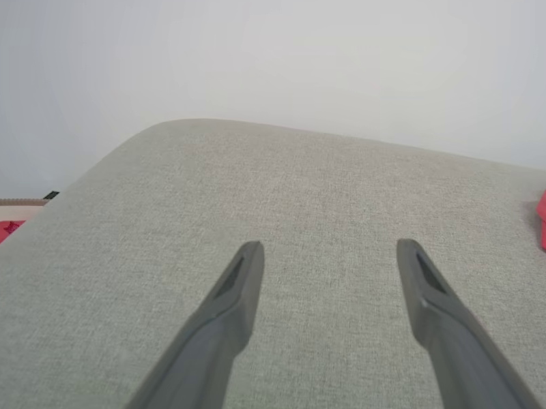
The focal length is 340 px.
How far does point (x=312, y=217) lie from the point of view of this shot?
30.4 centimetres

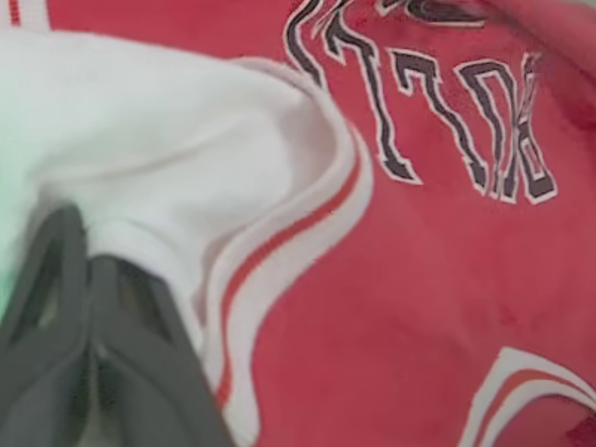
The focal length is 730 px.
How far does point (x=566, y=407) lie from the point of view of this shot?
25.4 centimetres

